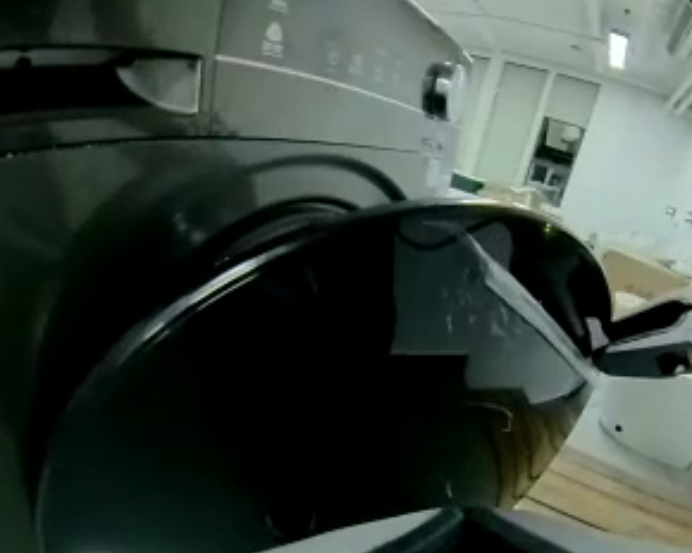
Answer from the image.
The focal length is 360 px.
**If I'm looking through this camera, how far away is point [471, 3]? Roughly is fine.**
Depth: 368cm.

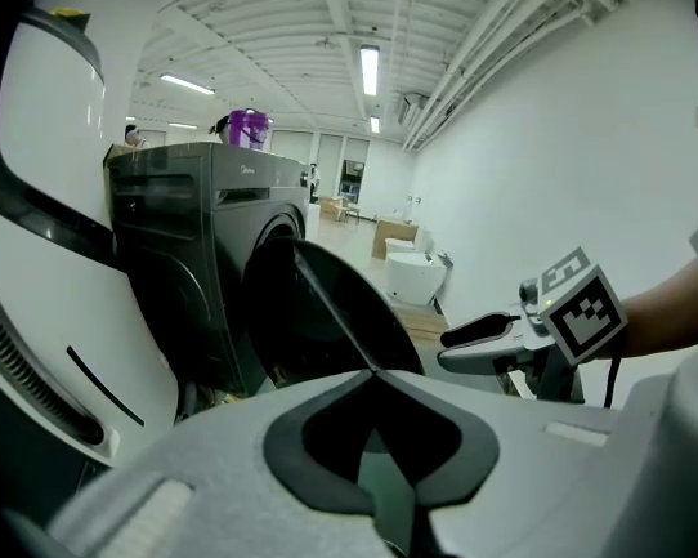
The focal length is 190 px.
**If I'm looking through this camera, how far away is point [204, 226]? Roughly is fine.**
Depth: 35cm.

